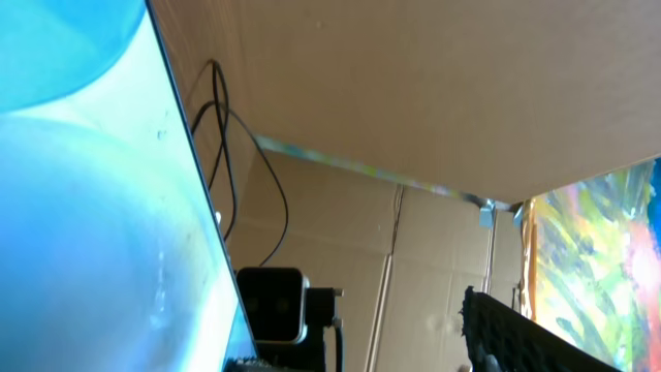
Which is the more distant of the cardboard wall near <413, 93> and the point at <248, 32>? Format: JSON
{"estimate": "cardboard wall near <413, 93>"}
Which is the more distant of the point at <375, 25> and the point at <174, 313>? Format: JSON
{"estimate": "point at <375, 25>"}
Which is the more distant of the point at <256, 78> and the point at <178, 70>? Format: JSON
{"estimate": "point at <256, 78>"}
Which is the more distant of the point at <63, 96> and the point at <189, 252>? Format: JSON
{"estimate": "point at <189, 252>"}
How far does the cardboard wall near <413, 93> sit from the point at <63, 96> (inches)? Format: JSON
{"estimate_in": 22.9}
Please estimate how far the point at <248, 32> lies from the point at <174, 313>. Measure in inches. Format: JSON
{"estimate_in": 19.8}
